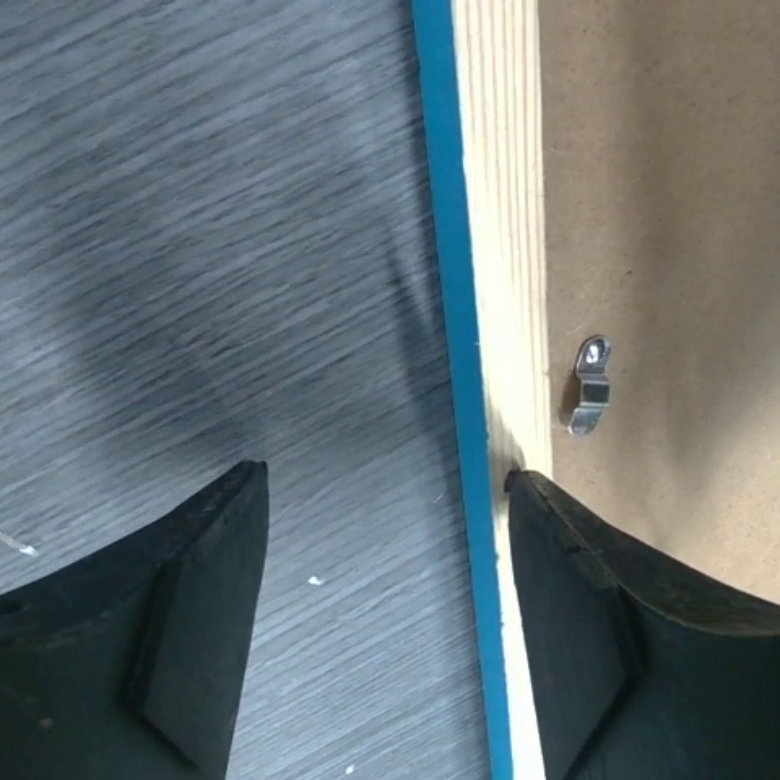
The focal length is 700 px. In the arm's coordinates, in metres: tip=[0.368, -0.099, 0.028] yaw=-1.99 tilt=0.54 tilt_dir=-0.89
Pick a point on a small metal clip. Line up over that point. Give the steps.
Small metal clip: pixel (592, 364)
Where the gripper would land: (371, 450)
Offset right in the image ≈ 0.050 m
Offset up in the image ≈ 0.019 m
Image right, in the arm's axes = (cos(yaw), sin(yaw)) = (cos(-1.99), sin(-1.99)) = (-0.407, -0.913)
Image up, in the arm's axes = (-sin(yaw), cos(yaw)) = (0.913, -0.407)
Move = offset right × image right + offset up × image up = 0.050 × (-0.407, -0.913) + 0.019 × (0.913, -0.407) = (-0.003, -0.053) m
Target = tip + move = (0.368, -0.099) + (-0.003, -0.053) = (0.365, -0.152) m
Distance to move = √((-0.003)² + (-0.053)²) = 0.053 m
Lined up before the move (within 0.02 m)? 0.053 ≥ 0.02, so no
